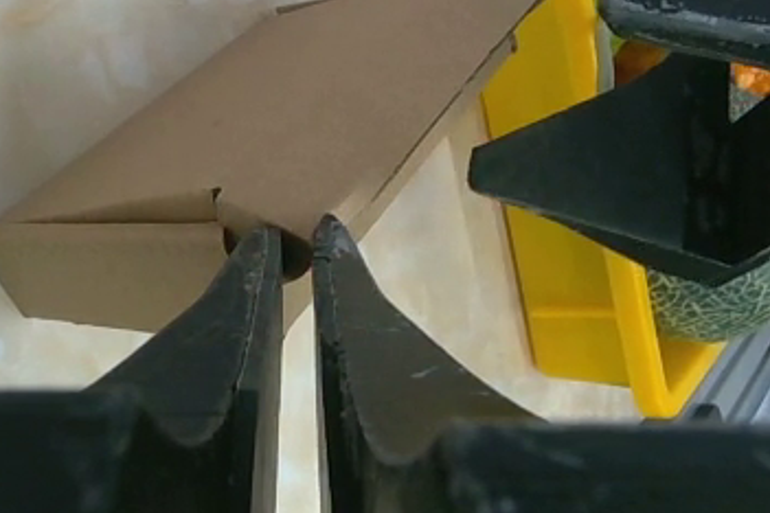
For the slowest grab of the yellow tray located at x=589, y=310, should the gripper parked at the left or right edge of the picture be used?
left
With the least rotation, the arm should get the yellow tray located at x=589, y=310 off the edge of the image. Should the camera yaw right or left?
left
